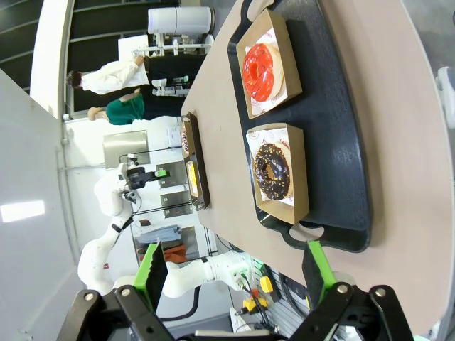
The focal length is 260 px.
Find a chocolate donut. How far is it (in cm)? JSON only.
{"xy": [269, 160], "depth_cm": 39.5}
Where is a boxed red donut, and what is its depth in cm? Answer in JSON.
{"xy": [271, 79], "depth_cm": 35.2}
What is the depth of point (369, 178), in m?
0.255
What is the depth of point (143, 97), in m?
2.726
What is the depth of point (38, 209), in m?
2.559
